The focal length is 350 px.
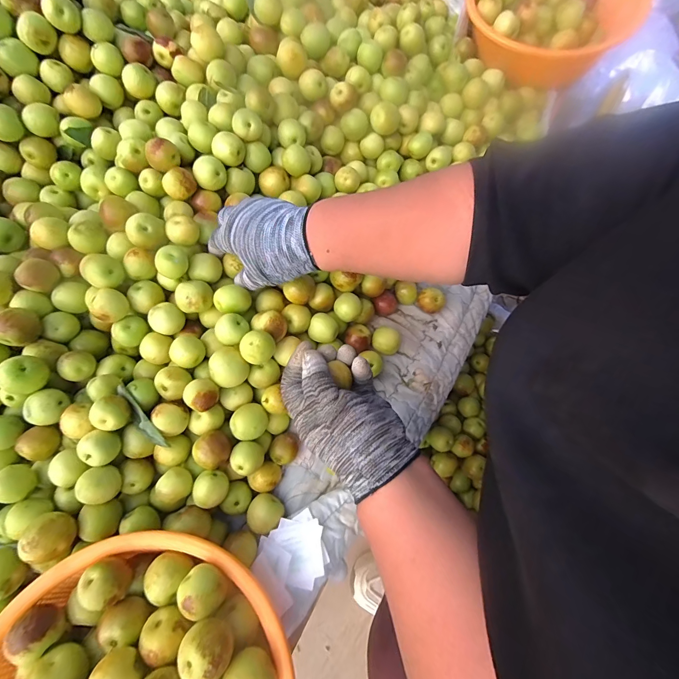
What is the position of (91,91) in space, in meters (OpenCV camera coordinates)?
(-0.306, -0.307, 0.438)

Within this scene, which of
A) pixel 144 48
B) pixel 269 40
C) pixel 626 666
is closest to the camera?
pixel 626 666

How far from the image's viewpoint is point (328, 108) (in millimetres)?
497

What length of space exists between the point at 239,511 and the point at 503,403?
0.301 meters

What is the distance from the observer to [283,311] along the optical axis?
1.391 feet

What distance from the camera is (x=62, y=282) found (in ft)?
1.326

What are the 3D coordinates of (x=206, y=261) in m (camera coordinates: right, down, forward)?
(-0.155, -0.091, 0.414)

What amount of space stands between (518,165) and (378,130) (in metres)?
0.295

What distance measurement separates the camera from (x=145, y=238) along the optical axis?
1.250 ft

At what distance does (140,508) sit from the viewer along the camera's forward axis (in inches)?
14.68

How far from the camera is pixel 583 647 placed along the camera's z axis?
0.142 metres

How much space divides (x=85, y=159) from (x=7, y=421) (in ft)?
1.074

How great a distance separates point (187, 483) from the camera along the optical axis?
14.68 inches

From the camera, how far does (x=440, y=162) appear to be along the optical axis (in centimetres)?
50.9

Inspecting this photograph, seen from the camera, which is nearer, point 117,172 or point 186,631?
point 186,631

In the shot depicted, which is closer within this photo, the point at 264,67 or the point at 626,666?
the point at 626,666

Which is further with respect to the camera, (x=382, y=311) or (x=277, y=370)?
(x=382, y=311)

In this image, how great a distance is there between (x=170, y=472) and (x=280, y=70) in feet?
1.742

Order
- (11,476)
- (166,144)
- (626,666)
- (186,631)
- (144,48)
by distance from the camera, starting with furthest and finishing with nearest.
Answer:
(144,48) → (166,144) → (11,476) → (186,631) → (626,666)

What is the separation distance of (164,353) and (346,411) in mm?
228

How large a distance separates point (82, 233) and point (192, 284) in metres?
0.138

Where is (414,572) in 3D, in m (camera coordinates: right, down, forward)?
(0.053, 0.162, 0.248)

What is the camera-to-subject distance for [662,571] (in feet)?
0.494
